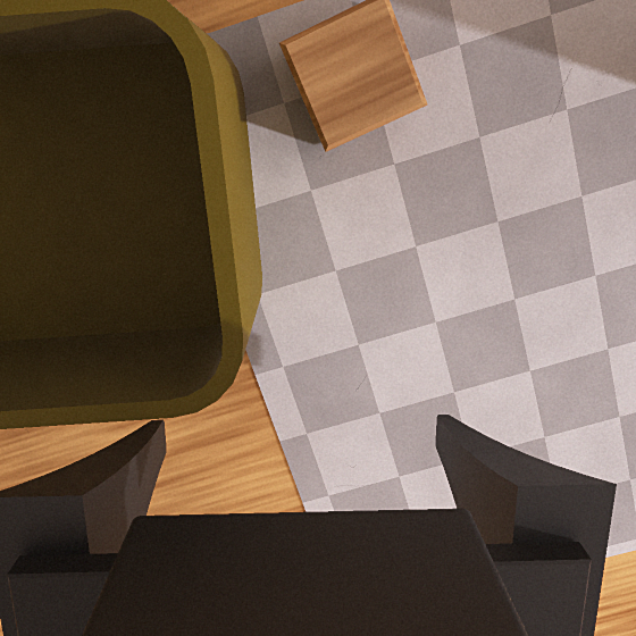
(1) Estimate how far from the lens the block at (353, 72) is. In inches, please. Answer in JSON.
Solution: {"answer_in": 5.7}
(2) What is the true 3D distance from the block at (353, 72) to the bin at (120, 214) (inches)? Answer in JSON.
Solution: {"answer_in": 3.2}
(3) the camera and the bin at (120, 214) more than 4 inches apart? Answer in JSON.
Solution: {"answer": true}
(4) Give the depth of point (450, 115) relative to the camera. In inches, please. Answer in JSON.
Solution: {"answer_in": 6.9}
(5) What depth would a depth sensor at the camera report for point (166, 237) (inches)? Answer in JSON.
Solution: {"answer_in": 7.2}
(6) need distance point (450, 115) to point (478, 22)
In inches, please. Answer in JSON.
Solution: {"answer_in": 1.0}
